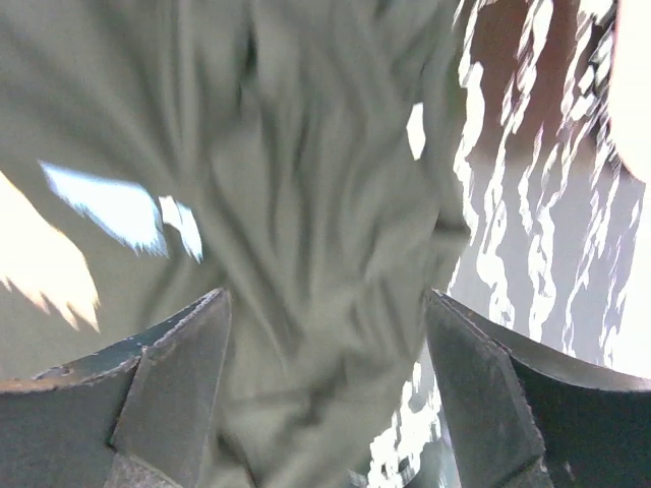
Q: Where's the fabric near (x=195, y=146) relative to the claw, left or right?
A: Left.
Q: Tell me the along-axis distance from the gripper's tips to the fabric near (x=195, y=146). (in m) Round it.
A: 0.12 m.
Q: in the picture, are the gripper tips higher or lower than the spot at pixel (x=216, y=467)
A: Higher.
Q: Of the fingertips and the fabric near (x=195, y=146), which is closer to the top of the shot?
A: The fabric near (x=195, y=146).
